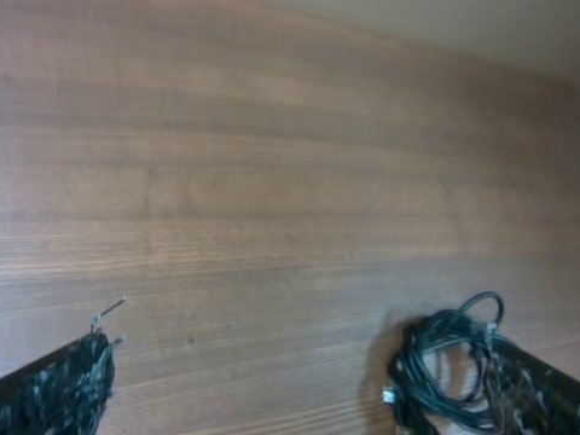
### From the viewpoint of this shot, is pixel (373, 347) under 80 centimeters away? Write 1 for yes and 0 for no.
1

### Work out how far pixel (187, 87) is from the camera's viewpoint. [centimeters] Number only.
42.7

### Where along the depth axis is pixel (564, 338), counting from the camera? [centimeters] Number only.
47.7

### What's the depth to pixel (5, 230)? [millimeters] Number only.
299

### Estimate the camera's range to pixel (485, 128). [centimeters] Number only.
62.3

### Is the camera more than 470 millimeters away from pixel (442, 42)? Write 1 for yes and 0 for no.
1

